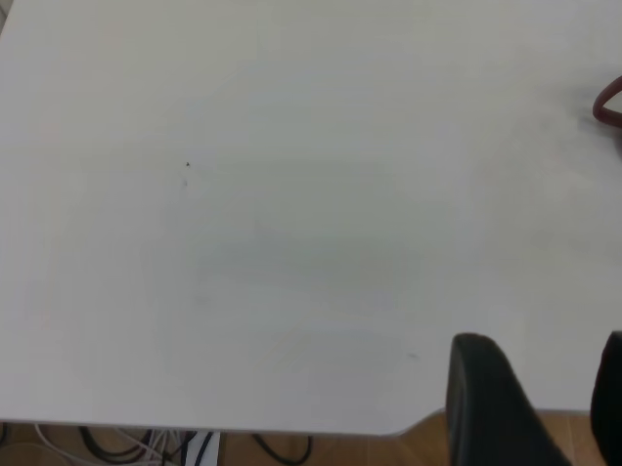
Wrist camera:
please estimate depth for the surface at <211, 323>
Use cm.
Maybe 48.9cm.
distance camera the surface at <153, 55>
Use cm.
That's 61.9cm.
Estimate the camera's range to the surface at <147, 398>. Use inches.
18.2in or so.
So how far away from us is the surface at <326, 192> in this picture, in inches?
Depth: 21.4in.
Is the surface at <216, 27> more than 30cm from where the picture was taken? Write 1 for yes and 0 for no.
1
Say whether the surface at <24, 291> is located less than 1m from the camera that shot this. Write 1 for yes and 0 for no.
1
